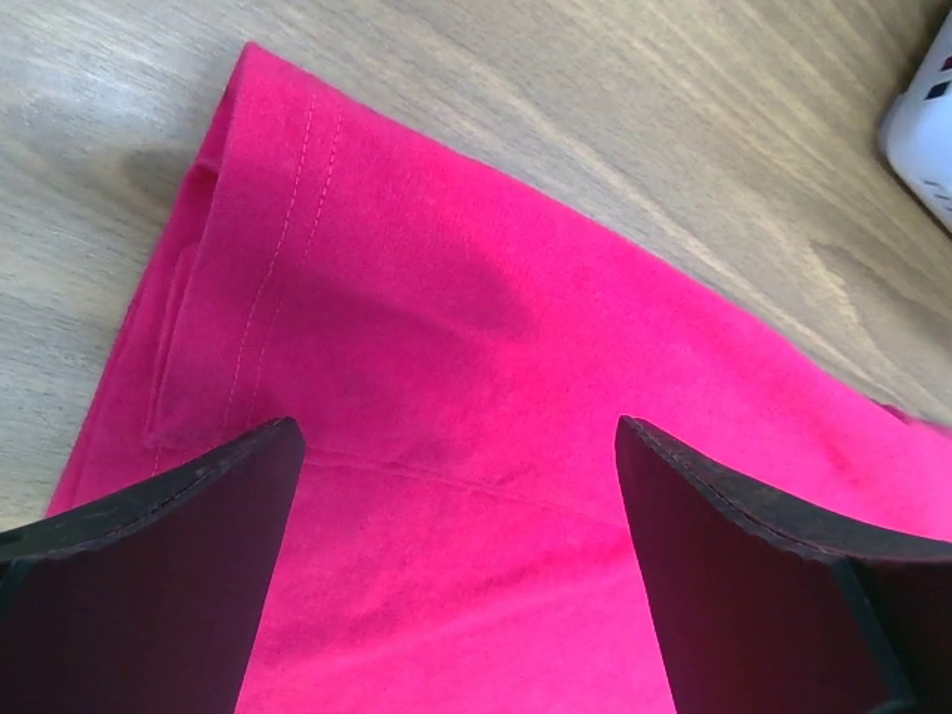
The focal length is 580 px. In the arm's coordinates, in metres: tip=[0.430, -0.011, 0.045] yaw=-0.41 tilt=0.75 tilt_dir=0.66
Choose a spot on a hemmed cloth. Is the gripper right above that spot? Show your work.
Hemmed cloth: at (448, 374)
Spot straight below the gripper: (427, 403)
Gap right in the picture ≈ 0.006 m
Gap up in the picture ≈ 0.008 m
Picture right, in the arm's axes = (cos(yaw), sin(yaw)) = (cos(-0.41), sin(-0.41)) = (0.917, -0.399)
Picture up, in the arm's axes = (-sin(yaw), cos(yaw)) = (0.399, 0.917)
Move = gap right × picture right + gap up × picture up = 0.006 × (0.917, -0.399) + 0.008 × (0.399, 0.917) = (0.009, 0.005) m
Target = tip + move = (0.430, -0.011) + (0.009, 0.005) = (0.439, -0.006) m
Distance to move = √(0.009² + 0.005²) = 0.010 m
Lined up (within 0.02 m)? 0.010 < 0.02, so yes
